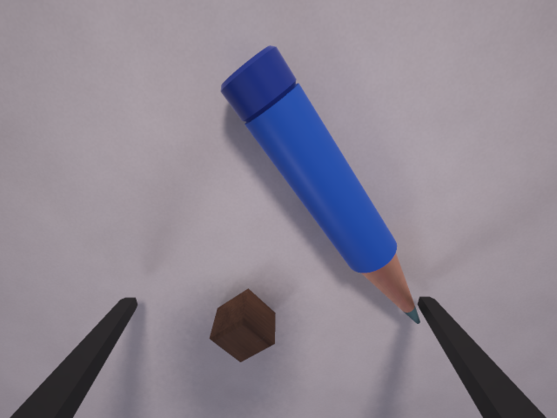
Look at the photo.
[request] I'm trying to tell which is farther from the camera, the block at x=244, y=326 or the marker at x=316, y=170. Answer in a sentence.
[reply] When the block at x=244, y=326 and the marker at x=316, y=170 are compared by camera distance, the farther is the block.
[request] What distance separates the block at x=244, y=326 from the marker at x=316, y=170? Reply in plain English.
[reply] Straight-line distance, the block at x=244, y=326 to the marker at x=316, y=170: 2.3 in.
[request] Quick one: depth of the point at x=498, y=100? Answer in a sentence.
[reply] The distance from the camera to the point at x=498, y=100 is 3.0 in.
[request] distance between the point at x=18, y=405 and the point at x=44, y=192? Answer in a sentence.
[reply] The actual distance between the point at x=18, y=405 and the point at x=44, y=192 is close to 5.3 in.
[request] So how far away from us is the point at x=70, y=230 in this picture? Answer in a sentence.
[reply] From the viewpoint of this photo, the point at x=70, y=230 is 3.8 in away.
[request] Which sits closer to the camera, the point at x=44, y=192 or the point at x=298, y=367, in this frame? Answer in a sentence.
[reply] Of the point at x=44, y=192 and the point at x=298, y=367, nearest the camera position is the point at x=44, y=192.
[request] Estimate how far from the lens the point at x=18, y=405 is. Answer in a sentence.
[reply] The point at x=18, y=405 appears at a camera distance of 5.7 in.
